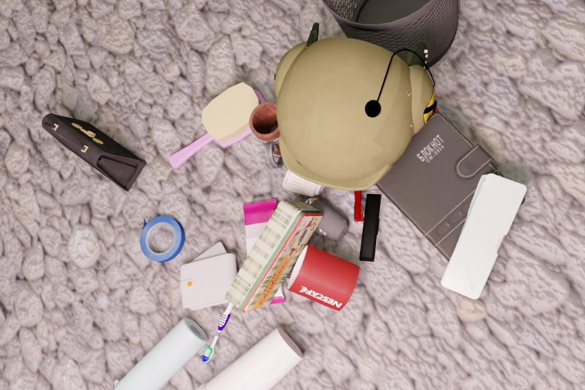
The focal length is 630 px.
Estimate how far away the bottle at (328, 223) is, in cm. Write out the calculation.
Edges: (298, 195), (344, 236)
Actual span across the line of sight ~ 10.9 cm
Span in the image = sqrt((344 - 298)**2 + (236 - 195)**2) = 62 px
Depth = focal length * actual span / span in the image = 630 * 10.9 / 62 = 110.8 cm
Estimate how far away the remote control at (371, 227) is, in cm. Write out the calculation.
Edges: (374, 193), (367, 261)
Actual span across the line of sight ~ 12.1 cm
Span in the image = sqrt((374 - 367)**2 + (261 - 193)**2) = 68 px
Depth = focal length * actual span / span in the image = 630 * 12.1 / 68 = 112.1 cm
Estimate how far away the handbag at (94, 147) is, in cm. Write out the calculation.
Edges: (47, 114), (137, 177)
Actual span across the line of sight ~ 21.9 cm
Span in the image = sqrt((137 - 47)**2 + (177 - 114)**2) = 110 px
Depth = focal length * actual span / span in the image = 630 * 21.9 / 110 = 125.4 cm
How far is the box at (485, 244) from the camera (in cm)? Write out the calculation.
Edges: (506, 177), (459, 294)
Actual span across the line of sight ~ 20.2 cm
Span in the image = sqrt((506 - 459)**2 + (294 - 177)**2) = 126 px
Depth = focal length * actual span / span in the image = 630 * 20.2 / 126 = 101.0 cm
